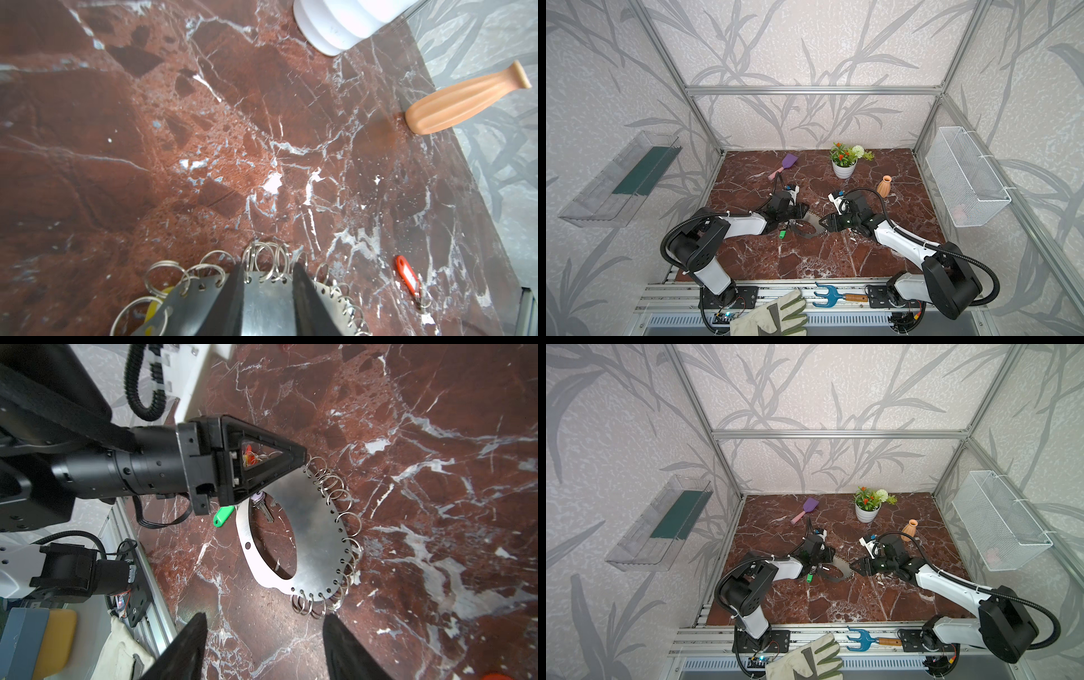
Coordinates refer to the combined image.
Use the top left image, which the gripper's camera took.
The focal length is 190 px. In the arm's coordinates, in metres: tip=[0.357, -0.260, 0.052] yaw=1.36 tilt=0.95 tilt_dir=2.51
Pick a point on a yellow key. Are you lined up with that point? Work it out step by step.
Yellow key: at (153, 308)
Spot straight below the gripper: (235, 268)
Error right in the picture ≈ -0.046 m
Error up in the picture ≈ -0.015 m
Picture right, in the arm's axes = (cos(yaw), sin(yaw)) = (cos(1.36), sin(1.36)) = (0.209, 0.978)
Picture up, in the arm's axes = (-sin(yaw), cos(yaw)) = (-0.978, 0.209)
Move = error right × picture right + error up × picture up = -0.046 × (0.209, 0.978) + (-0.015) × (-0.978, 0.209) = (0.005, -0.048) m
New position = tip + move = (0.357, -0.260) + (0.005, -0.048) = (0.362, -0.308) m
Distance to move = √(0.005² + (-0.048)²) = 0.048 m
Lined up (within 0.02 m)? 0.048 ≥ 0.02, so no
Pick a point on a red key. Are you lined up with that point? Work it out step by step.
Red key: at (407, 277)
Spot straight below the gripper: (235, 268)
Error right in the picture ≈ 0.206 m
Error up in the picture ≈ -0.020 m
Picture right, in the arm's axes = (cos(yaw), sin(yaw)) = (cos(1.36), sin(1.36)) = (0.209, 0.978)
Picture up, in the arm's axes = (-sin(yaw), cos(yaw)) = (-0.978, 0.209)
Move = error right × picture right + error up × picture up = 0.206 × (0.209, 0.978) + (-0.020) × (-0.978, 0.209) = (0.063, 0.197) m
New position = tip + move = (0.357, -0.260) + (0.063, 0.197) = (0.420, -0.063) m
Distance to move = √(0.063² + 0.197²) = 0.207 m
Lined up (within 0.02 m)? 0.207 ≥ 0.02, so no
